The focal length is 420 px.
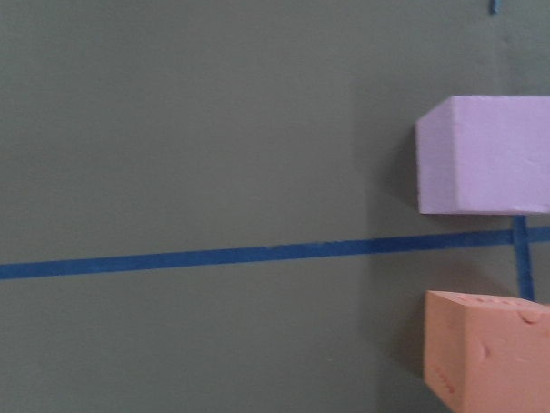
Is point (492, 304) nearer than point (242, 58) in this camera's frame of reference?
Yes

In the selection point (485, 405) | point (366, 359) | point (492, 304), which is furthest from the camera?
point (366, 359)

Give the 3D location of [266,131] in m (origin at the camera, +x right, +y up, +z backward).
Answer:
(-0.005, 0.048, -0.269)

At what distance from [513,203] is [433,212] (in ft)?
0.14

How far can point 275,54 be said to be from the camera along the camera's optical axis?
269 millimetres

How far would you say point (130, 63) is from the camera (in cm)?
26.8

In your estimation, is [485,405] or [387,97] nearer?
[485,405]

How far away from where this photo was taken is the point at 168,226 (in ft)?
0.88

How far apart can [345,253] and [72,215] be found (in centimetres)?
17.5

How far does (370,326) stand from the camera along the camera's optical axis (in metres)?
0.27

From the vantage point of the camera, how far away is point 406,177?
0.27 metres

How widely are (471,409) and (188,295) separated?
0.17 metres

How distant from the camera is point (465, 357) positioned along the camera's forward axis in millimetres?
204

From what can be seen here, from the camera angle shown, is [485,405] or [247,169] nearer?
[485,405]

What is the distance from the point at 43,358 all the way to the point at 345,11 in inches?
11.54

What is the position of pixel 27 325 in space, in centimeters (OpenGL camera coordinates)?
(-15.7, -7.6, -26.7)

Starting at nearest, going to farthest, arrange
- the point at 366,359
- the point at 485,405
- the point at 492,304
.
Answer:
the point at 485,405 → the point at 492,304 → the point at 366,359

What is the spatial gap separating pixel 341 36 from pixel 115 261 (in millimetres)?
203

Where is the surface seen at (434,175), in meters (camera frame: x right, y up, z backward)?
(0.090, 0.018, -0.239)

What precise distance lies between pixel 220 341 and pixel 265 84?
0.17m

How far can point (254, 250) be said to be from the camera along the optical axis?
26.8cm

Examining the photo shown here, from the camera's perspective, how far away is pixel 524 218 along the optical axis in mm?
268

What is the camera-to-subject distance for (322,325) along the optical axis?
0.875 feet
